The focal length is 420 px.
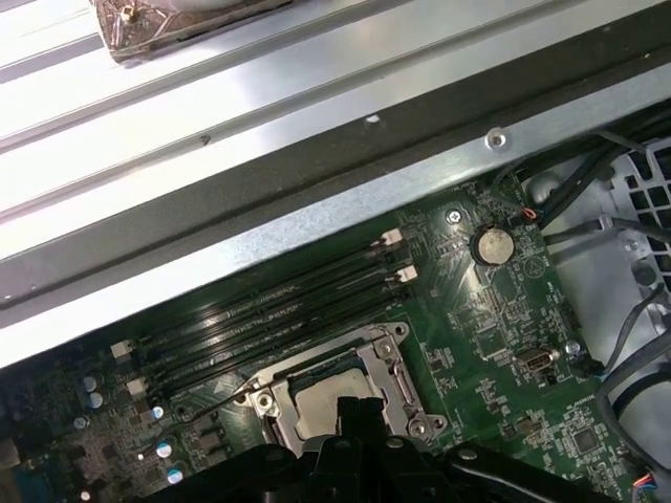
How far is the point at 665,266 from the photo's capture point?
24.0cm

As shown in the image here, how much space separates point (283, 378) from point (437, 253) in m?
0.108

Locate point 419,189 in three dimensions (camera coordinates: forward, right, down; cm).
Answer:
(8.1, 1.7, -1.3)

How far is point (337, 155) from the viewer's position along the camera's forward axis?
0.079 m

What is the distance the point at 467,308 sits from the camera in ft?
0.762

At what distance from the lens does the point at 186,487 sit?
0.312ft

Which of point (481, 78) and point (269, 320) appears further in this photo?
point (269, 320)

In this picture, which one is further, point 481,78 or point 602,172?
point 602,172

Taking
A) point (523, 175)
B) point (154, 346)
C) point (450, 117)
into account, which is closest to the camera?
point (450, 117)

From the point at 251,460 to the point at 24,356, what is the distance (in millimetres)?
59

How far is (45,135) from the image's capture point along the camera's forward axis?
24.5 cm

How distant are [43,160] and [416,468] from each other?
0.865ft

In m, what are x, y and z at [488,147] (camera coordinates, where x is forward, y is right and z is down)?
(0.082, 0.031, -0.022)

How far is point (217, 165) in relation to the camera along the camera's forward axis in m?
0.251

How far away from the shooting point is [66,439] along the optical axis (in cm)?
21.8

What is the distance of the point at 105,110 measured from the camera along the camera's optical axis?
0.248 meters

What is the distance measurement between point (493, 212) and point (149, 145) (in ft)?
0.676

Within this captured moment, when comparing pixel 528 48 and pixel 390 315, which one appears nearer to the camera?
pixel 390 315

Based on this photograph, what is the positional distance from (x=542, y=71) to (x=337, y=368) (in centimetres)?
17.5

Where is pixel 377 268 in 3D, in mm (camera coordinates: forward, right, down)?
(226, 24, 7)

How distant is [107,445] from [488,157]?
0.236 m

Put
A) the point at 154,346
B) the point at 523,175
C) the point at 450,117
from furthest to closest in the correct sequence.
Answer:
1. the point at 523,175
2. the point at 154,346
3. the point at 450,117

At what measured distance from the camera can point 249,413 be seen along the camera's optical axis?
0.223m
